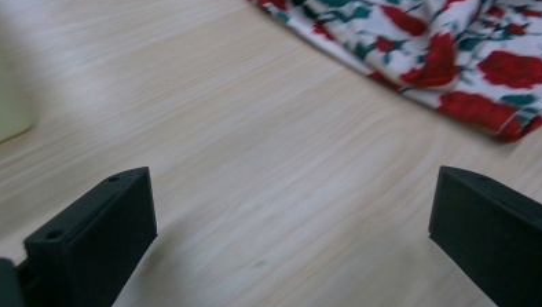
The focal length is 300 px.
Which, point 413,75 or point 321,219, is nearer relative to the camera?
point 321,219

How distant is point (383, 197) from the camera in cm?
11.6

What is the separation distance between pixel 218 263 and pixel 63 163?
76 millimetres

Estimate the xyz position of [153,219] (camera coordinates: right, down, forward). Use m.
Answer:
(-0.033, 0.019, 0.083)

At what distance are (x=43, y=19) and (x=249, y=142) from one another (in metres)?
0.154

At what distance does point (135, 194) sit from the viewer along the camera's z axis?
75 mm

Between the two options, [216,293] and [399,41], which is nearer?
[216,293]

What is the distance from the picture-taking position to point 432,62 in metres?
0.149

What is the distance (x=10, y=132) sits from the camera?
4.71 inches

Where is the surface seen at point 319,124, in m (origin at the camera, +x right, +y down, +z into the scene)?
(0.022, -0.013, 0.136)

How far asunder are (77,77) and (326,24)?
0.138m

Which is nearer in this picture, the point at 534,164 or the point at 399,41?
the point at 534,164

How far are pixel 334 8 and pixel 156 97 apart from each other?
118 millimetres

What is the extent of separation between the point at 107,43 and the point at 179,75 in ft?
0.166

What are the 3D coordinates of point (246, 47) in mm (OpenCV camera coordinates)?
(-14, -59, 167)

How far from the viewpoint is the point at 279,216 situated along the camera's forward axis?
0.358ft

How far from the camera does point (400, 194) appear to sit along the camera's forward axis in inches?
4.59

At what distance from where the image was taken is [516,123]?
0.414 feet

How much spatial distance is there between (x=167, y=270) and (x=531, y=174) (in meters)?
0.149

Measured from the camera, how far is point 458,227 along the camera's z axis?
77 mm

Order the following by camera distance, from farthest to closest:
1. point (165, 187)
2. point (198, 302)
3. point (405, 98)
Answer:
point (405, 98), point (165, 187), point (198, 302)

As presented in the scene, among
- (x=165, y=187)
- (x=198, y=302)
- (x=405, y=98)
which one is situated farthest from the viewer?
(x=405, y=98)

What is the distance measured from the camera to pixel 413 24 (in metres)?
0.177
